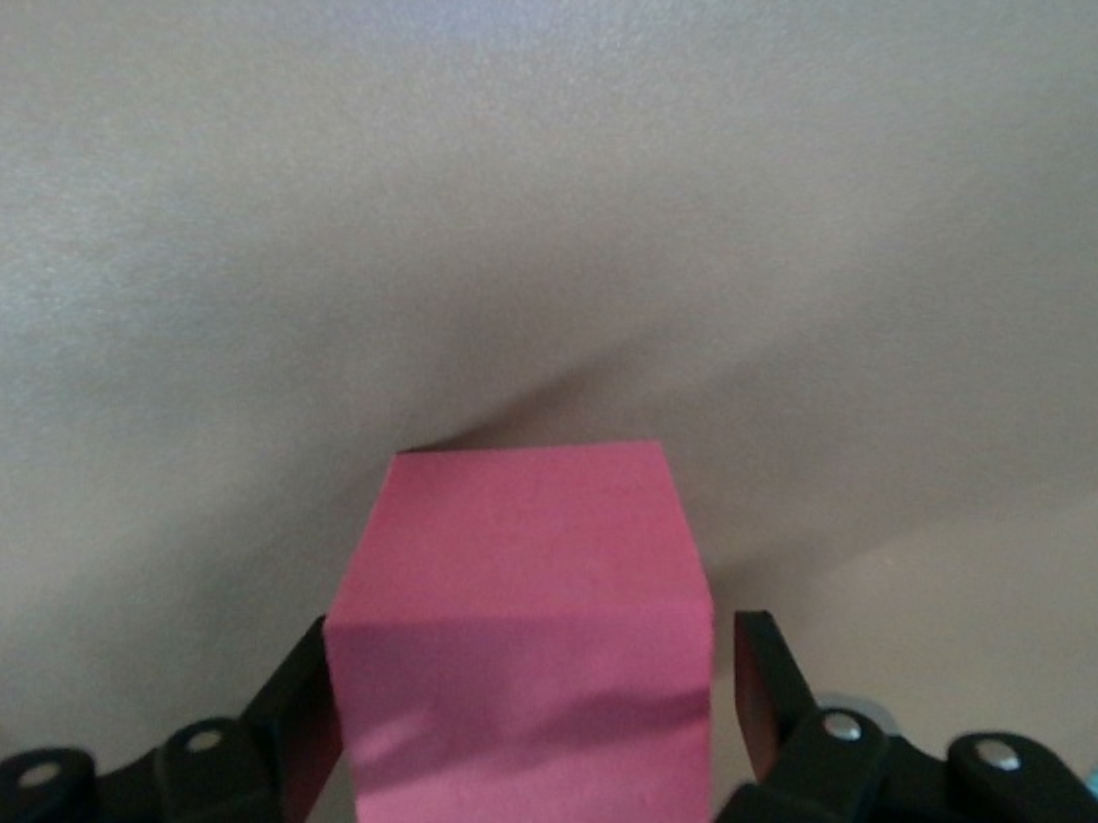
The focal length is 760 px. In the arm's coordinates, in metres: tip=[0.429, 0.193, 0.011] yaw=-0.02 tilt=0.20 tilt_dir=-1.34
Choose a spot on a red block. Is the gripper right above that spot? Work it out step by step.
Red block: pixel (524, 637)
Going straight down, the gripper lands at: (546, 631)
Gap right in the picture ≈ -0.003 m
Gap up in the picture ≈ 0.032 m
Picture right, in the arm's axes = (cos(yaw), sin(yaw)) = (cos(-0.02), sin(-0.02)) = (1.000, -0.020)
Picture up, in the arm's axes = (-sin(yaw), cos(yaw)) = (0.020, 1.000)
Move = gap right × picture right + gap up × picture up = -0.003 × (1.000, -0.020) + 0.032 × (0.020, 1.000) = (-0.002, 0.032) m
Goal = tip + move = (0.429, 0.193) + (-0.002, 0.032) = (0.427, 0.225) m
Length of the move = √((-0.002)² + 0.032²) = 0.032 m
Lined up (within 0.02 m)? 0.032 ≥ 0.02, so no
